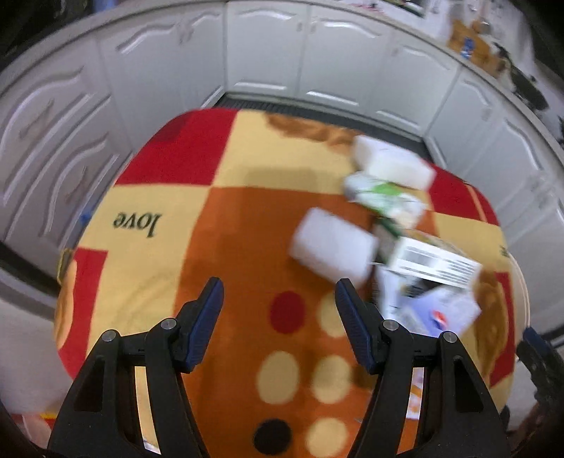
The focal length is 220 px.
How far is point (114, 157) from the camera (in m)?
0.470
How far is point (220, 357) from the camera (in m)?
0.129
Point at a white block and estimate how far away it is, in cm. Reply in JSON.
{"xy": [330, 245], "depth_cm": 14.4}
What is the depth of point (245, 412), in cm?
10.9
